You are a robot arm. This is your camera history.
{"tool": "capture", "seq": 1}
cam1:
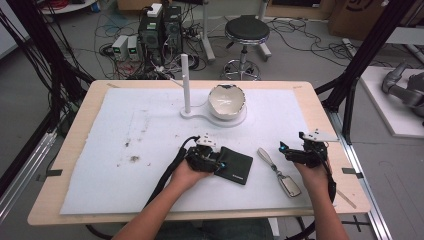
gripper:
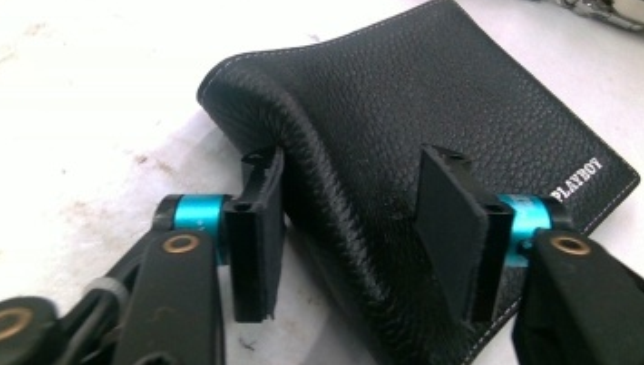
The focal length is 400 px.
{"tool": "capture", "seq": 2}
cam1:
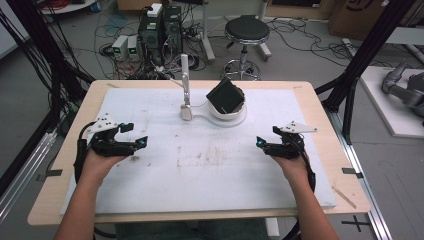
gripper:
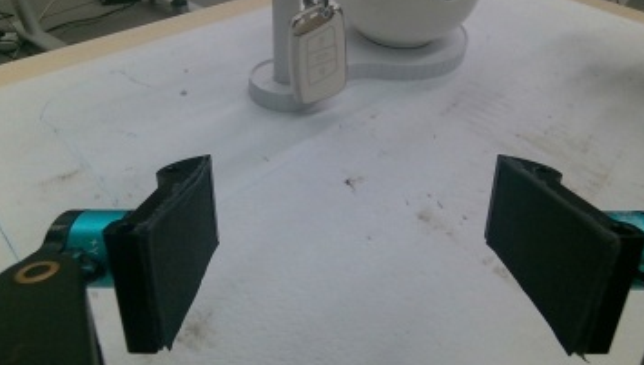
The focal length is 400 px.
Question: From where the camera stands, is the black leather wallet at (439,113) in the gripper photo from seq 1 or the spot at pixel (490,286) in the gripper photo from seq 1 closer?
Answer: The spot at pixel (490,286) in the gripper photo from seq 1

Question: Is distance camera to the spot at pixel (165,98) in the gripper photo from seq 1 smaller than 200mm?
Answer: Yes

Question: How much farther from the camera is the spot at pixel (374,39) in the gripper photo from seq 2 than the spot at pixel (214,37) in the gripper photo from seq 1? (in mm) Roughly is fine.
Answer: 212mm

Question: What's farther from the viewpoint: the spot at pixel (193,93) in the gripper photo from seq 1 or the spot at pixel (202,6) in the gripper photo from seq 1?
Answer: The spot at pixel (202,6) in the gripper photo from seq 1

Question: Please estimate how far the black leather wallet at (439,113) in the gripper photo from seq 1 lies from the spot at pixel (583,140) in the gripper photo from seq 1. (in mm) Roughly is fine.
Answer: 53mm

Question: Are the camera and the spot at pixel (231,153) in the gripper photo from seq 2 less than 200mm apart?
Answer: No

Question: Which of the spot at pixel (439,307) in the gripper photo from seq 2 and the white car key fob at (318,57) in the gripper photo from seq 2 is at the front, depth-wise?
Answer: The spot at pixel (439,307) in the gripper photo from seq 2

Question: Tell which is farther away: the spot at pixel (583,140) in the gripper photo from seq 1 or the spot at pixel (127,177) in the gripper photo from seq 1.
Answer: The spot at pixel (583,140) in the gripper photo from seq 1

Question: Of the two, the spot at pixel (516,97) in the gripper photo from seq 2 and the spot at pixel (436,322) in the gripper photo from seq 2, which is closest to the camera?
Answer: The spot at pixel (436,322) in the gripper photo from seq 2

